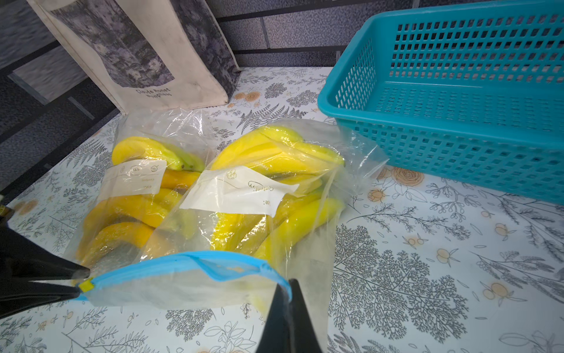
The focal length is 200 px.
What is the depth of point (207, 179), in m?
0.224
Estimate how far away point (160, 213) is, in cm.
27.6
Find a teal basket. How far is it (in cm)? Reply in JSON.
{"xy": [445, 80], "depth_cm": 35.4}
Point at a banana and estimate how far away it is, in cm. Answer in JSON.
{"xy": [300, 223], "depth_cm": 21.8}
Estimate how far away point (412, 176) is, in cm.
27.5
